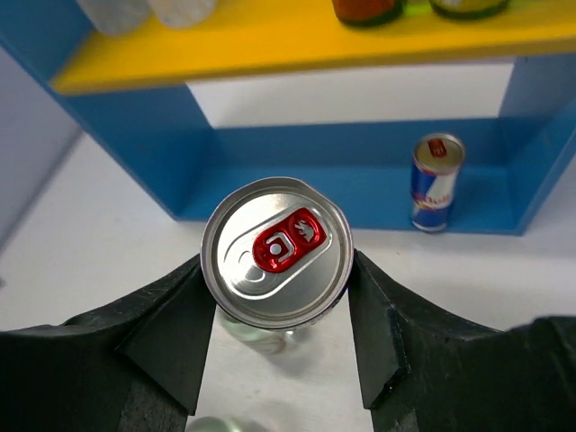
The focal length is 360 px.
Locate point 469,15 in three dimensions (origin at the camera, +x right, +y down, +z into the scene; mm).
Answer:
(126, -144, 254)

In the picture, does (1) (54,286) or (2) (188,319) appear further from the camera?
(1) (54,286)

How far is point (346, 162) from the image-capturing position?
56.0cm

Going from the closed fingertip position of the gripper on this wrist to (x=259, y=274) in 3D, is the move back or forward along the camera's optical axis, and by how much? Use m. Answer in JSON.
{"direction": "back", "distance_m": 0.027}

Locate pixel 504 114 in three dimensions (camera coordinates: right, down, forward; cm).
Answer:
(29.5, -14.0, 49.5)

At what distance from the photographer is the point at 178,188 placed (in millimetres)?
583

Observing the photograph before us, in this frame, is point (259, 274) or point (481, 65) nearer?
point (259, 274)

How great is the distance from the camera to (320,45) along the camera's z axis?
28.8 centimetres

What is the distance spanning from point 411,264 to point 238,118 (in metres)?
0.428

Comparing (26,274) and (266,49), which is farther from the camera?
(26,274)

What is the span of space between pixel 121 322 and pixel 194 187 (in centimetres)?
55.6

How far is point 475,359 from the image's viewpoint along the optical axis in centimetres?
4.6

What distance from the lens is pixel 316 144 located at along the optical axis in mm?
596

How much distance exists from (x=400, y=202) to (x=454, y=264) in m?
0.111

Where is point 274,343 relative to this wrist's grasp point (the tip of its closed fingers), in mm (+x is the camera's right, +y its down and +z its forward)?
(-18, 120, 232)

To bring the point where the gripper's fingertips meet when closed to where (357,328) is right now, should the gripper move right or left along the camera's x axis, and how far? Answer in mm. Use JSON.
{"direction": "right", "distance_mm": 26}

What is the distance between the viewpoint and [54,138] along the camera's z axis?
73.8cm

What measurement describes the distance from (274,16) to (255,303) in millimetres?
299

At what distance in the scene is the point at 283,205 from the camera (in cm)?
12.7

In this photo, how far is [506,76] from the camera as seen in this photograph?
0.585m

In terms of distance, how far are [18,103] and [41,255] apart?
0.296 m

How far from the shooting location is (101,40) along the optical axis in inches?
15.31

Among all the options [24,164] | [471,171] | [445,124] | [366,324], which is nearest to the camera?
[366,324]

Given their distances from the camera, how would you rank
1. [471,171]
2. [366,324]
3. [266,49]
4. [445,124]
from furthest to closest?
[445,124], [471,171], [266,49], [366,324]

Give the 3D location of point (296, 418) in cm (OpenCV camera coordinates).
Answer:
(0.1, 23.1, 39.7)

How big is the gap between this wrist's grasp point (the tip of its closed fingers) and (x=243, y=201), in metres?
0.033

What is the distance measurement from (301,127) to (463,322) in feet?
1.899
